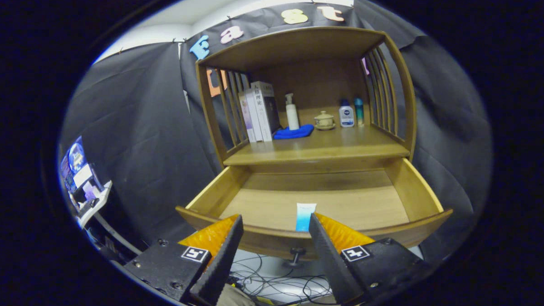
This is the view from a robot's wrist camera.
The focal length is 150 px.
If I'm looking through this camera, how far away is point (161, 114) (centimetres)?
81.1 cm
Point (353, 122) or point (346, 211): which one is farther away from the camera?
point (353, 122)
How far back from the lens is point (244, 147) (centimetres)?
53.2 cm
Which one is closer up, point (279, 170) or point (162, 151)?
point (279, 170)
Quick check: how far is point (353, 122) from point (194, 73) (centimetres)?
124.5 cm
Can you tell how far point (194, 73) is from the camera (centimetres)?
92.1 cm
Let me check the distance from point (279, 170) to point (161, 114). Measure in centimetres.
99.3 cm
